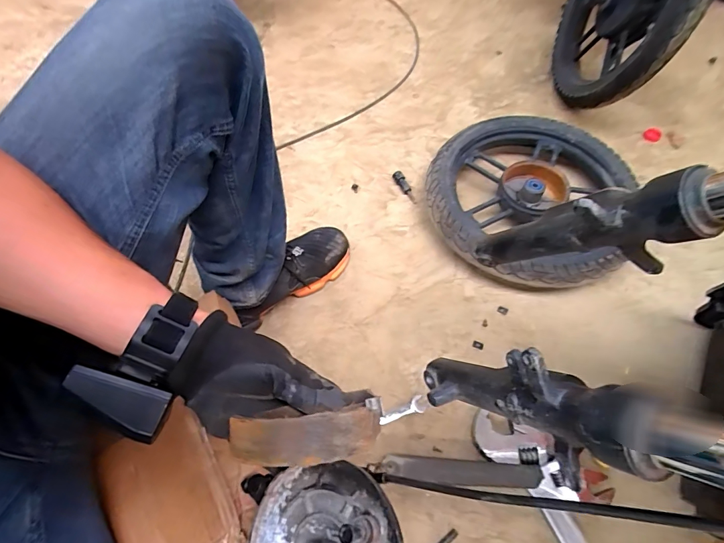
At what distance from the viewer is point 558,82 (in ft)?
3.102

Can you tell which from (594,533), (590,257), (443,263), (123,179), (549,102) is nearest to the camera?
(123,179)

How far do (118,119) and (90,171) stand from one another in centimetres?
4.4

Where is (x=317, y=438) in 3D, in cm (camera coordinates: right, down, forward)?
(-2.5, 9.5, 22.2)

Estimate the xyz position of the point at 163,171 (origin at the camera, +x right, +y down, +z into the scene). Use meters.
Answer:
(-0.157, -0.079, 0.309)

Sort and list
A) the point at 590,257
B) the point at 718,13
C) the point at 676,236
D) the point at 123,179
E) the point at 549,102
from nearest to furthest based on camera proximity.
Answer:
the point at 676,236
the point at 123,179
the point at 590,257
the point at 549,102
the point at 718,13

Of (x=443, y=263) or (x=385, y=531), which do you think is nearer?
(x=385, y=531)

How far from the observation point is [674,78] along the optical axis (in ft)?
3.120

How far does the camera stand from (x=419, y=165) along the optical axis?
842 mm

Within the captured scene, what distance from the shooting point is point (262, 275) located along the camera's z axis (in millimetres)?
561

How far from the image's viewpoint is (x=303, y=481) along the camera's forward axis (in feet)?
1.016

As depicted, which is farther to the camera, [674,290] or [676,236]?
[674,290]

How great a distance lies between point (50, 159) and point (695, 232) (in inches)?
16.87

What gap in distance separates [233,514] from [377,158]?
708 mm

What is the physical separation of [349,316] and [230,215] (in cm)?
30.3

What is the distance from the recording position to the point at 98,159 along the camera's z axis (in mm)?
287

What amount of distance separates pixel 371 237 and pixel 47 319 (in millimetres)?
553

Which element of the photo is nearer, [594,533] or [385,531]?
[385,531]

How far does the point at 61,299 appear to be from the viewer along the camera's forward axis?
10.24 inches

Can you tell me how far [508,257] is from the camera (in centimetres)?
37.5

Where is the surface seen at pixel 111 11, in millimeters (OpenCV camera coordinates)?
(-172, -179, 269)

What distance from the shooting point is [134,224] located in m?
0.313

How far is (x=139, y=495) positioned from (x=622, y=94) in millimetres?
996
